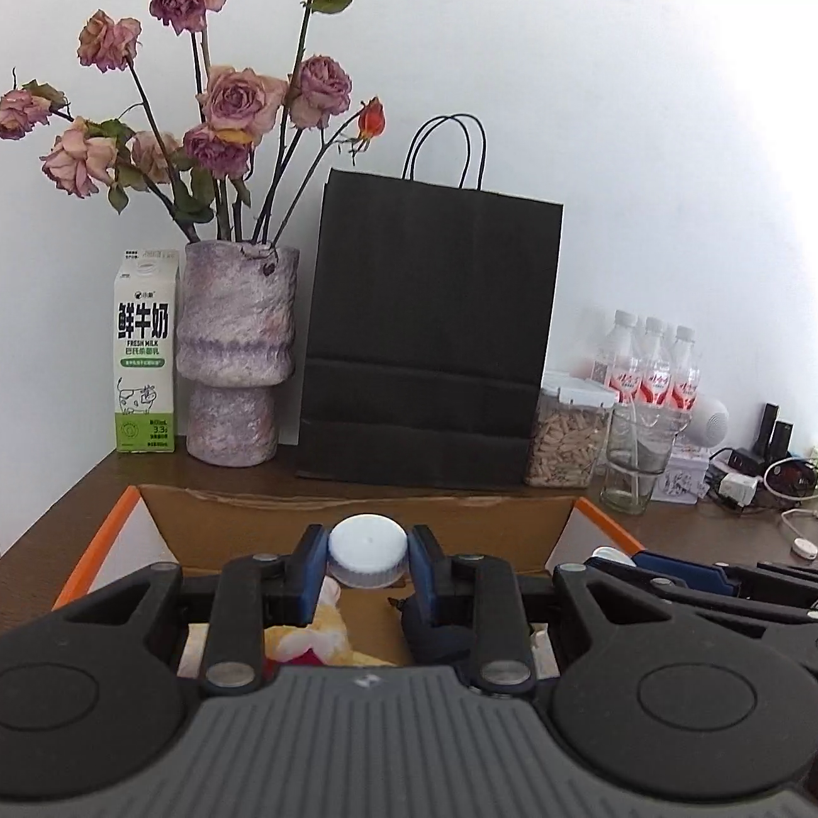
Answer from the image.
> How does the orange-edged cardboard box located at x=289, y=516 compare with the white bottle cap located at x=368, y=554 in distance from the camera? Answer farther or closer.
Farther
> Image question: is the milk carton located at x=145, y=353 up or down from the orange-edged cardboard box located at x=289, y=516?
Up
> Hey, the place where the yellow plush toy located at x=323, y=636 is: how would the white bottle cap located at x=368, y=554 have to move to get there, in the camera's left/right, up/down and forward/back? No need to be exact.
Left: 2 centimetres, then down: 5 centimetres, then forward: 4 centimetres
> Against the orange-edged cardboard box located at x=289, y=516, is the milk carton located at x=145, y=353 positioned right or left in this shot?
Left
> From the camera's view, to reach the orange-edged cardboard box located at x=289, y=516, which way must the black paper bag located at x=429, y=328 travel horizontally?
Left
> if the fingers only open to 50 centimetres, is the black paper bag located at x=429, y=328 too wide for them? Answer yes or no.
No
